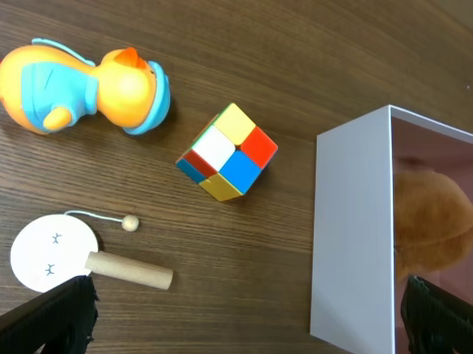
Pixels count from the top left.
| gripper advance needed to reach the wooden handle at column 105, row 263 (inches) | 3.8 |
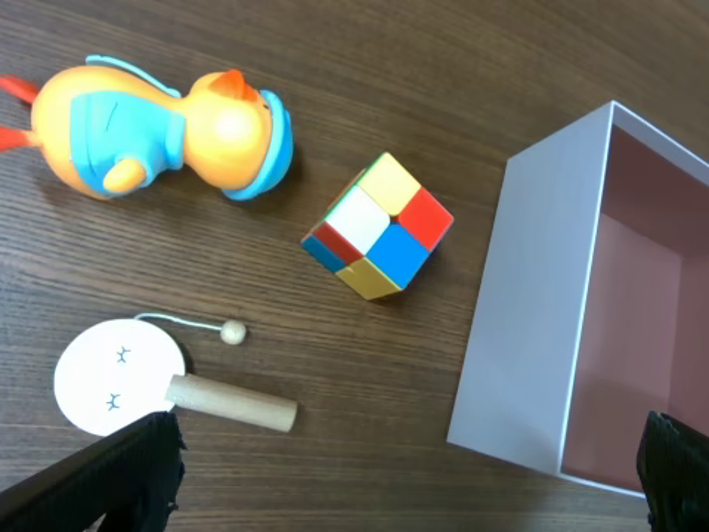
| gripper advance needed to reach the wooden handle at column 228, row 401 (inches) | 3.9 |
